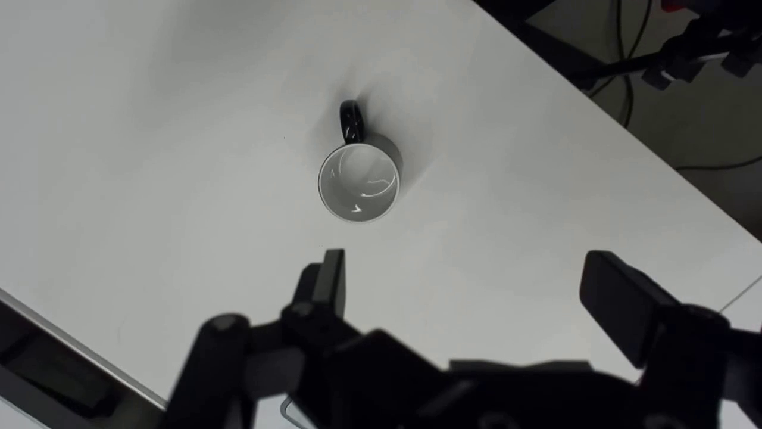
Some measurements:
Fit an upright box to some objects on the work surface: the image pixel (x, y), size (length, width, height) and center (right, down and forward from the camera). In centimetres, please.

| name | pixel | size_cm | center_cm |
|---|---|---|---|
| black and white mug | [359, 182] | [11.3, 8.1, 10.0] | [-1.3, -5.7, 47.6] |

